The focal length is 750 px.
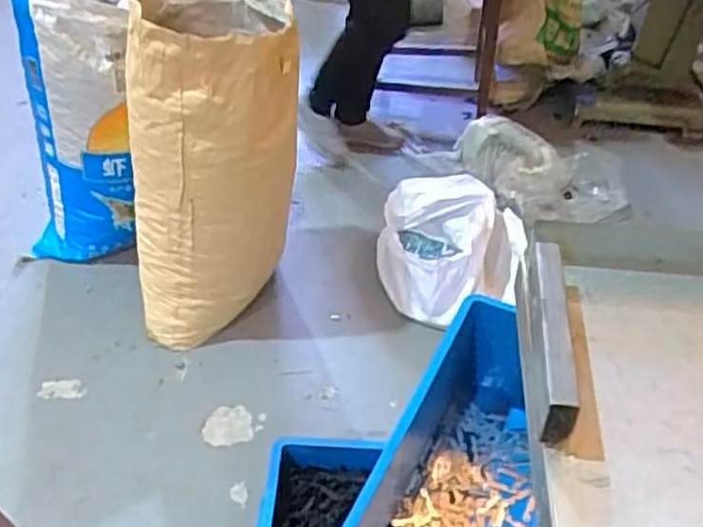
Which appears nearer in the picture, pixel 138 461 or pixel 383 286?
pixel 138 461

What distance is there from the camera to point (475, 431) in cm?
125.0

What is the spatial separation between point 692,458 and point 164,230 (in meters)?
1.210

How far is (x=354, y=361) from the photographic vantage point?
5.486ft

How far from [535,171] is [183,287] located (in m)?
1.207

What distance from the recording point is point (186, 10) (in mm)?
1690

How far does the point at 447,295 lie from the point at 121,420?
2.555 ft

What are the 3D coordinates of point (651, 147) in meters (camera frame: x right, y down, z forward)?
(1.109, -0.427, 2.754)

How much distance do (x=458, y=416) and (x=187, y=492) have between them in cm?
52.0

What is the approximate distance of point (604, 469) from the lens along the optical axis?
1.558 ft

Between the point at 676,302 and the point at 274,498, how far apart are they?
773 millimetres

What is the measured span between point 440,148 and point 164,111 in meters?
1.326

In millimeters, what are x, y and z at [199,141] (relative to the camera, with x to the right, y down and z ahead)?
(-280, -225, 1373)

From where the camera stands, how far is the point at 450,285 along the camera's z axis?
5.763 ft

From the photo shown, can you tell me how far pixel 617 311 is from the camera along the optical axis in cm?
60.2

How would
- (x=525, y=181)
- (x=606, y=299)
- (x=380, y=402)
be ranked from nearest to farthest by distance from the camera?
1. (x=606, y=299)
2. (x=380, y=402)
3. (x=525, y=181)

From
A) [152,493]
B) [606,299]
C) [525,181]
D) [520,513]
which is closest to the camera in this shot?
[606,299]

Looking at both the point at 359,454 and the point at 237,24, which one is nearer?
the point at 359,454

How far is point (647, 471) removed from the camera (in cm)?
47.7

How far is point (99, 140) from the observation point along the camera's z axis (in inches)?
62.42

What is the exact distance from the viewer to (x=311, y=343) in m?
1.703

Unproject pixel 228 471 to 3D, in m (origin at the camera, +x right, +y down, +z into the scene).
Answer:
(-0.239, 0.401, 1.441)

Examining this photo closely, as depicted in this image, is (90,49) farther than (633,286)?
Yes
